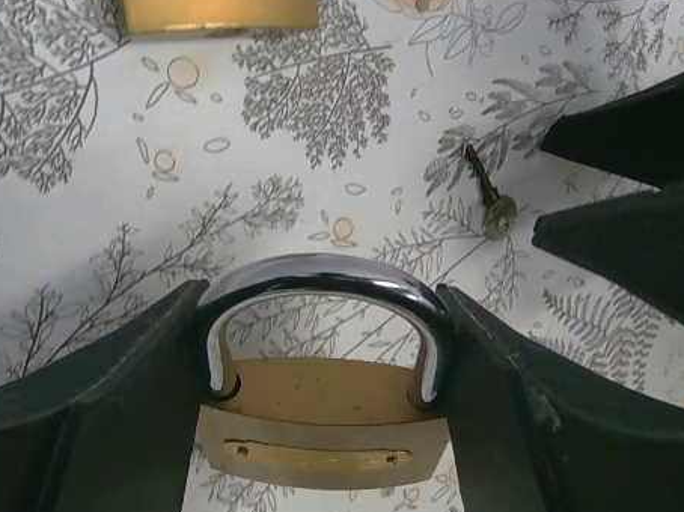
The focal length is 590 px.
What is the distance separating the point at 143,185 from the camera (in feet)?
0.53

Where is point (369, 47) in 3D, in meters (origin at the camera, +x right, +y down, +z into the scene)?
(0.009, -0.071, 0.198)

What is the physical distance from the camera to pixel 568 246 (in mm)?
197

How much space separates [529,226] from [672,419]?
19.1 centimetres

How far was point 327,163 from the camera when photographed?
194 mm

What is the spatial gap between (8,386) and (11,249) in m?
0.08

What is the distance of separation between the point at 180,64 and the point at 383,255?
9.4cm

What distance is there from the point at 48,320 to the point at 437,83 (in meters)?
0.15

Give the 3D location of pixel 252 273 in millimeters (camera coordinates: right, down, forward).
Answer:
(-18, 3, 119)

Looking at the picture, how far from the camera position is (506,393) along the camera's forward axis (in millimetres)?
87

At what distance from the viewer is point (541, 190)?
254 mm

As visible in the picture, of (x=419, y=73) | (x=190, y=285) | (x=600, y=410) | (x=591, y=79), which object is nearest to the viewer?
(x=600, y=410)

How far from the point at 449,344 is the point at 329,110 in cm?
9.8

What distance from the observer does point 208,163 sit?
0.17 m

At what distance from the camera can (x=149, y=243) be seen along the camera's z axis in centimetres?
16.6

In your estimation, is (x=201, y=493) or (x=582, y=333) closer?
(x=201, y=493)

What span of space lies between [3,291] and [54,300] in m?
0.01

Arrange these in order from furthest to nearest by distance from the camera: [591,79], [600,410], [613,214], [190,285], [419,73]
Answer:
1. [591,79]
2. [419,73]
3. [613,214]
4. [190,285]
5. [600,410]

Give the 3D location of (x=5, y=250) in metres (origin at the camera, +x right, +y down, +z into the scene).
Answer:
(-0.085, -0.001, 0.146)

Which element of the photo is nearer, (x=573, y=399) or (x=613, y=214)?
(x=573, y=399)

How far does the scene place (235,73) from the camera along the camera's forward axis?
17.3 cm

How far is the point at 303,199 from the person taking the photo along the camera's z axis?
0.19 meters
